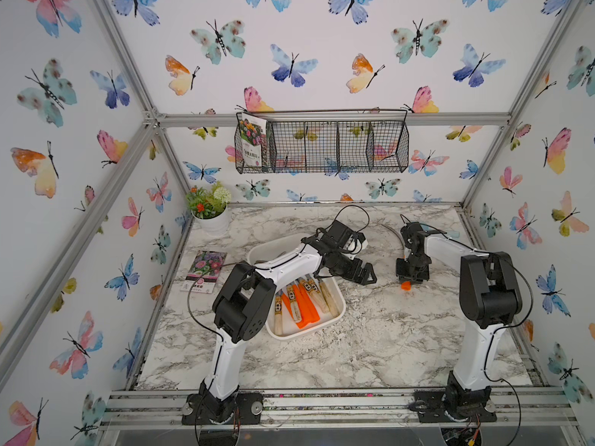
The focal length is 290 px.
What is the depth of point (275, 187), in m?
1.232
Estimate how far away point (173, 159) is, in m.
1.062
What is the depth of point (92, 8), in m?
0.706
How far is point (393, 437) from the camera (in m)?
0.718
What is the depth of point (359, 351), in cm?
85.2
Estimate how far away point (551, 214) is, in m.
0.813
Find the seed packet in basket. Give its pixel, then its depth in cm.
(252, 130), 89.3 cm
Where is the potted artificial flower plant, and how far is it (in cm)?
(208, 206), 102.0 cm
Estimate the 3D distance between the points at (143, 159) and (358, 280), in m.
0.737
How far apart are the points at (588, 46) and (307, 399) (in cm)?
114.6
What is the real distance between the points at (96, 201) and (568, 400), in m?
1.319
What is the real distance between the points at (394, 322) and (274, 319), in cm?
38.2
